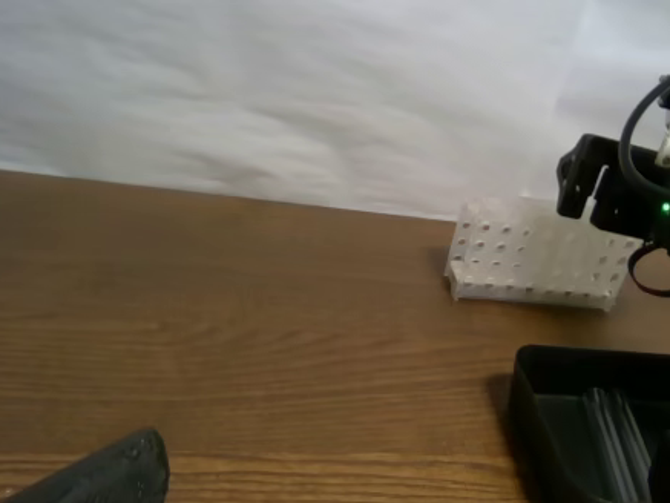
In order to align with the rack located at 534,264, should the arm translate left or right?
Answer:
The rack located at 534,264? right.
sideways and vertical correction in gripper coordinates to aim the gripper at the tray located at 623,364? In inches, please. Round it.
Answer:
It's 6 inches to the right and 6 inches down.
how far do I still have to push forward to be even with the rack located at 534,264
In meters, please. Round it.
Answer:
Close to 0.39 meters.
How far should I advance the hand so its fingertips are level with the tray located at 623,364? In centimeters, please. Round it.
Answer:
Estimated 25 centimeters.
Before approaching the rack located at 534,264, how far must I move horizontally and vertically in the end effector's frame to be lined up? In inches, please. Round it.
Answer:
Aligning the claw with the rack located at 534,264 in the gripper's own frame takes 4 inches to the right and 5 inches down.
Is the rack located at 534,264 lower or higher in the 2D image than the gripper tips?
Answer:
In the 2D image, the rack located at 534,264 appears higher than the gripper tips.
